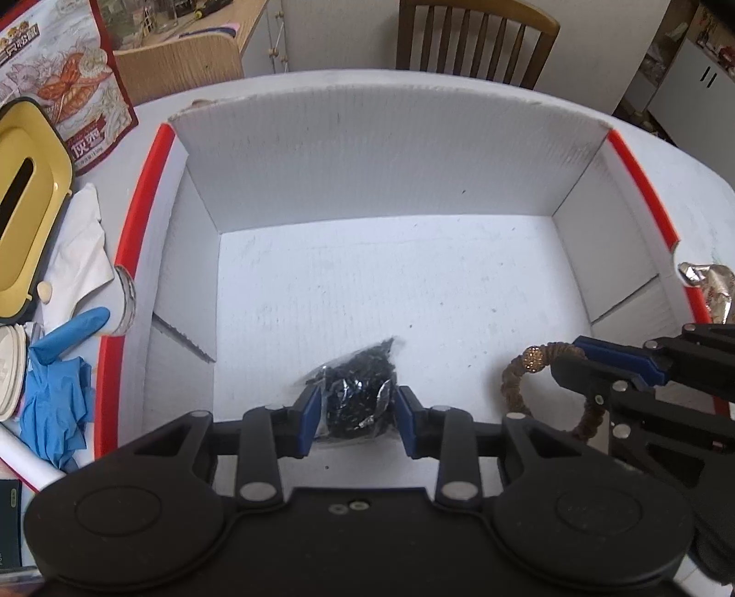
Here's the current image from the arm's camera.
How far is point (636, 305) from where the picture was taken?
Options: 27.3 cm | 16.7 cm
16.7 cm
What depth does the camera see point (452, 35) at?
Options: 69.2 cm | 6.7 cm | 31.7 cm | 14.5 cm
69.2 cm
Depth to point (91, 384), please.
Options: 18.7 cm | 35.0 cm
18.7 cm
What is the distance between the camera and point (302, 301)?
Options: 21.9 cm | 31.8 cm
21.9 cm
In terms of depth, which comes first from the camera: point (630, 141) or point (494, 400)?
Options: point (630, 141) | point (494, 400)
point (494, 400)
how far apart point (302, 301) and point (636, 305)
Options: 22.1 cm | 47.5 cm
22.1 cm
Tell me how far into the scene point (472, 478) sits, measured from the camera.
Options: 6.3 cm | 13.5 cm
6.3 cm
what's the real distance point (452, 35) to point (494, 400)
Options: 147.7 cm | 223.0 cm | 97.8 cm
97.8 cm
